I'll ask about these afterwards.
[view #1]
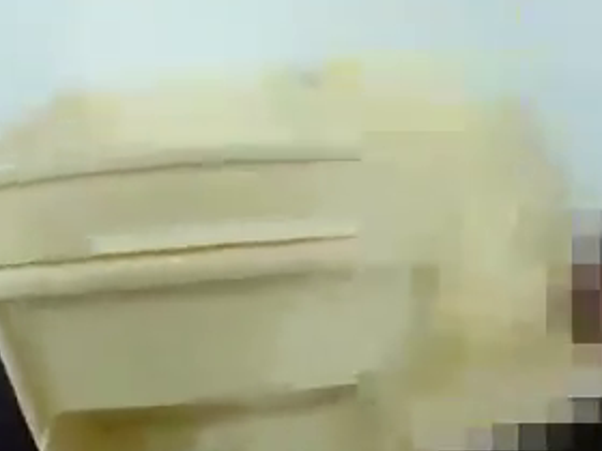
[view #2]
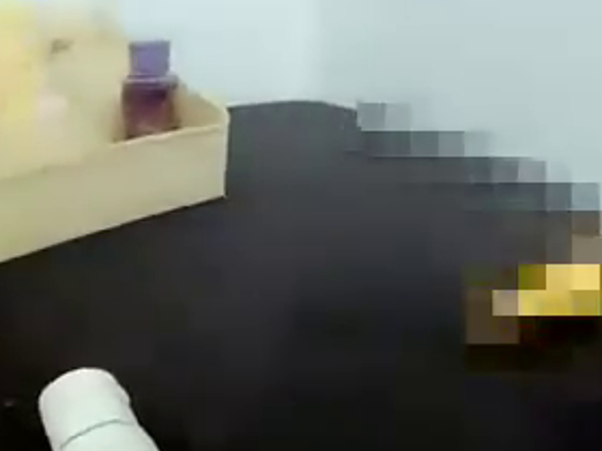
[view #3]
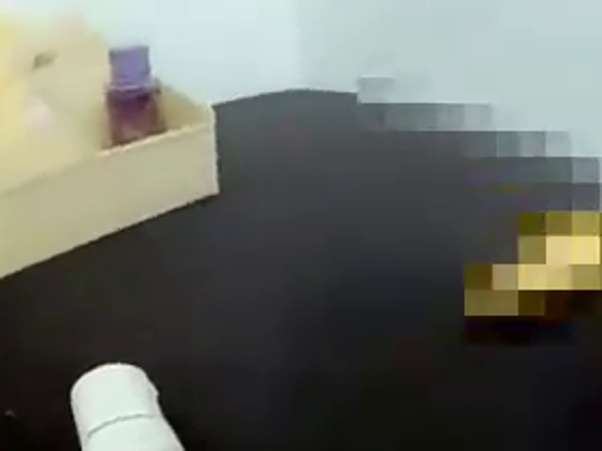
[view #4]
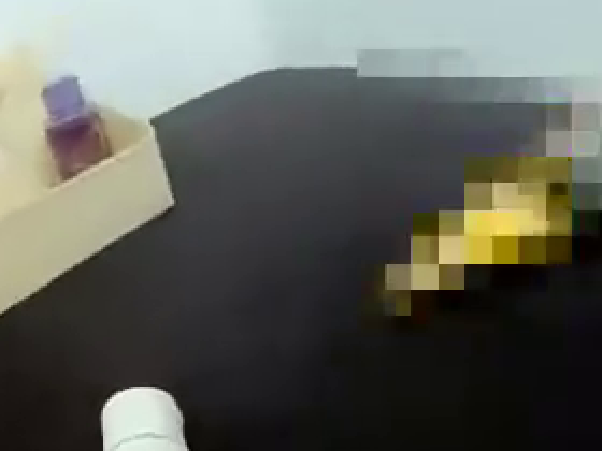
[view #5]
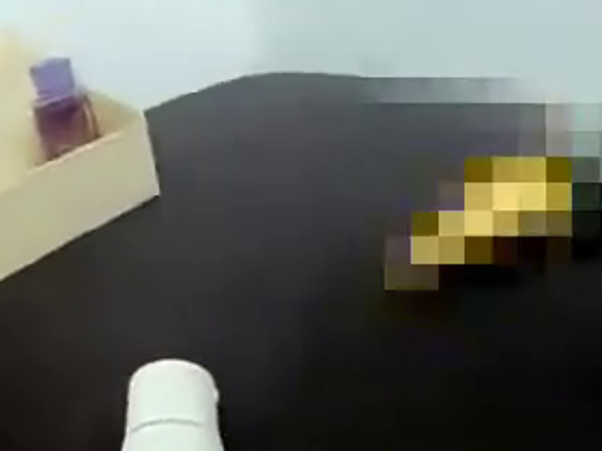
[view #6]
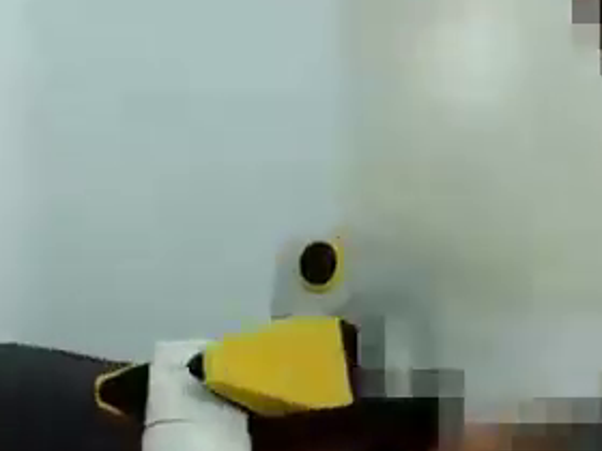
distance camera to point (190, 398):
11.2 cm.
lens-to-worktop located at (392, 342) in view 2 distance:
20.5 cm.
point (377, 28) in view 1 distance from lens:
33.0 cm.
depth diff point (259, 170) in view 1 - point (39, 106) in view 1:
-15.2 cm.
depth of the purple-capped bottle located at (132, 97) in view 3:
27.3 cm.
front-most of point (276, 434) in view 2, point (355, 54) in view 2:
Point (276, 434) in view 2.
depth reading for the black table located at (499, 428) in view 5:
13.7 cm.
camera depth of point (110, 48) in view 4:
47.8 cm.
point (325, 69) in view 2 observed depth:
68.9 cm.
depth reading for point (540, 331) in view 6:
52.4 cm.
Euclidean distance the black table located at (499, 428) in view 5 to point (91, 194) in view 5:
25.0 cm.
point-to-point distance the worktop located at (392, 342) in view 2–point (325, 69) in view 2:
56.6 cm.
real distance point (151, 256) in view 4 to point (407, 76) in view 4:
44.3 cm.
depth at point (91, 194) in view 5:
25.9 cm.
